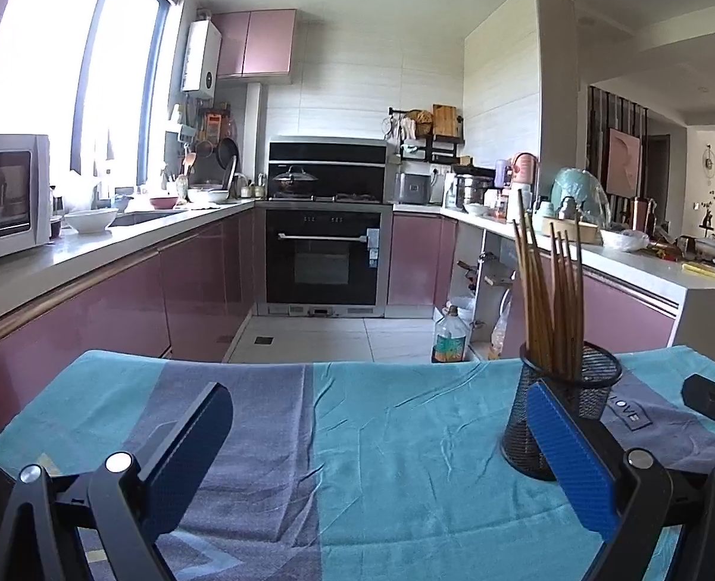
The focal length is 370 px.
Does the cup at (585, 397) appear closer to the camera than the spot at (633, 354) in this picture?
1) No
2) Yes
2
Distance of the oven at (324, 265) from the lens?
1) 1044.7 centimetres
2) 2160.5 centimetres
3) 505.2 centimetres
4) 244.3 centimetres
4
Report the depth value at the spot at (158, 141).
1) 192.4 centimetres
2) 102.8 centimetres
1
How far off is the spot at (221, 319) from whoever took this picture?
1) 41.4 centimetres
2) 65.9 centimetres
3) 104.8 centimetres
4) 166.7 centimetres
4
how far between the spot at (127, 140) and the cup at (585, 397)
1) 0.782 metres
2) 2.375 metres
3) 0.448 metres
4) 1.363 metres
2
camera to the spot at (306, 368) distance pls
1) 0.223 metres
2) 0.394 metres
2
